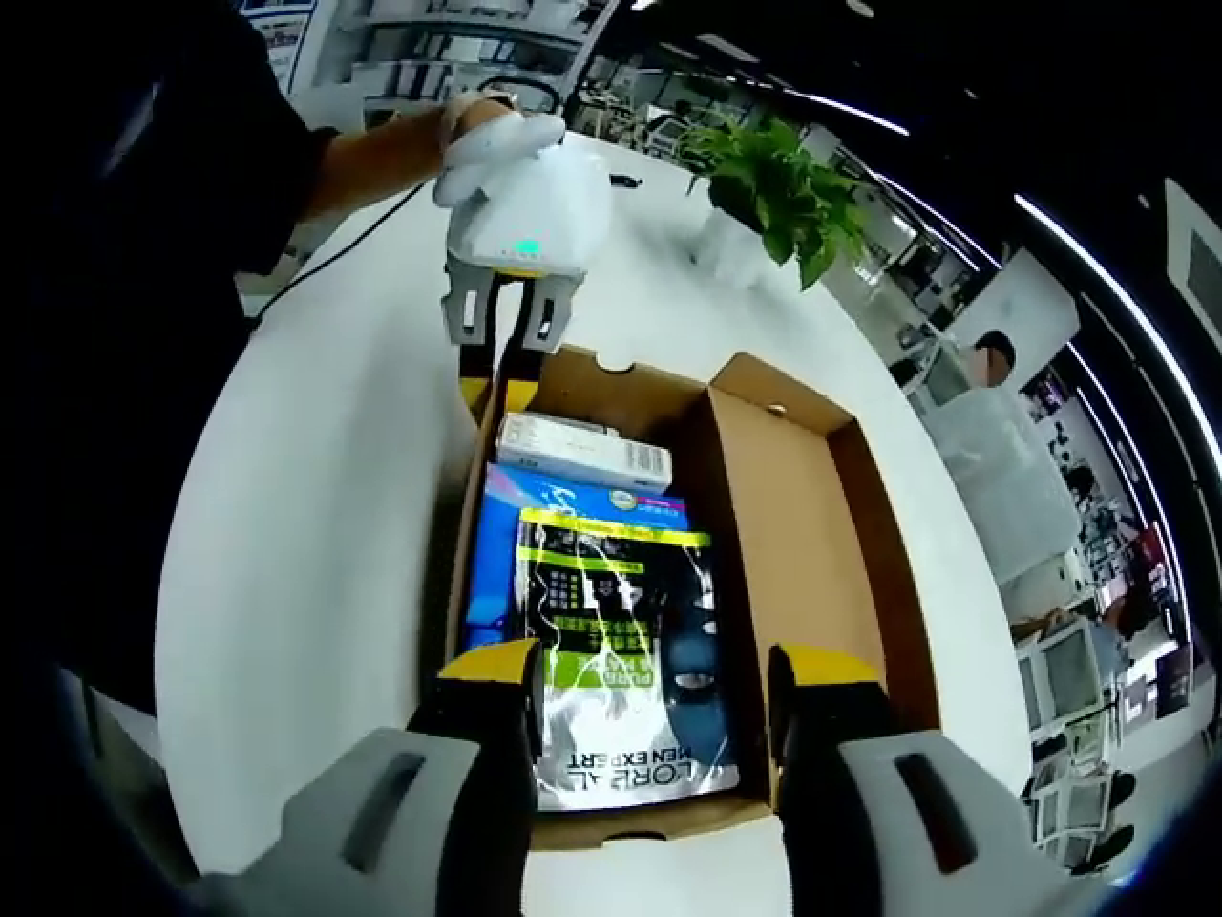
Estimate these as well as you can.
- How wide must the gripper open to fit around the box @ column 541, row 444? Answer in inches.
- approx. 1.4 in
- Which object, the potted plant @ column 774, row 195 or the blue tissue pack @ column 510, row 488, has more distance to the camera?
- the potted plant
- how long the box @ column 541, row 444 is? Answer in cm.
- approx. 11.7 cm
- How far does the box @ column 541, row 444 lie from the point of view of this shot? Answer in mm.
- approx. 246 mm
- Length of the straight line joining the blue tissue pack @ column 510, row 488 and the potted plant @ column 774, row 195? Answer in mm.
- approx. 606 mm
